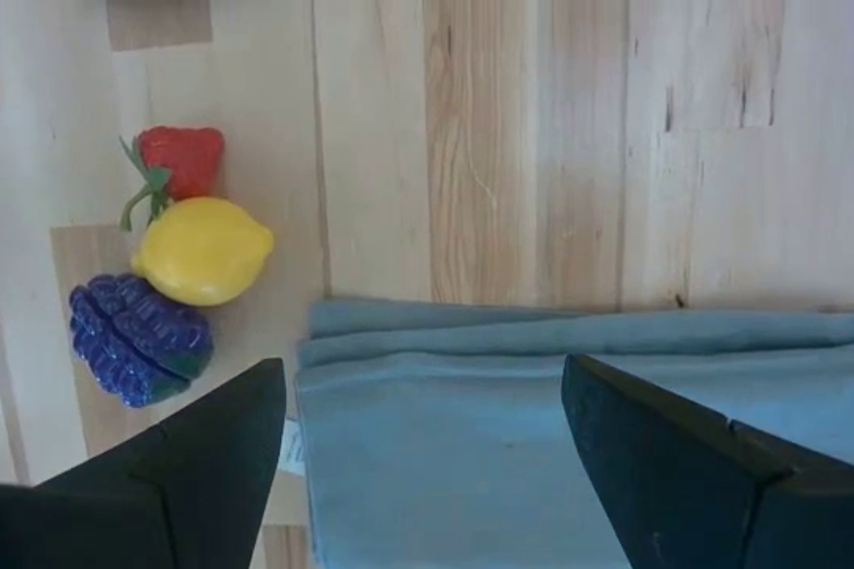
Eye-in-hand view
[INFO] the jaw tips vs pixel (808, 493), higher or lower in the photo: higher
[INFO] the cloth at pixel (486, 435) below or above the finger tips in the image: below
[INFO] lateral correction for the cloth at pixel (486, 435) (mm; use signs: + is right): 36
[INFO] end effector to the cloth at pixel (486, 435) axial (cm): 9
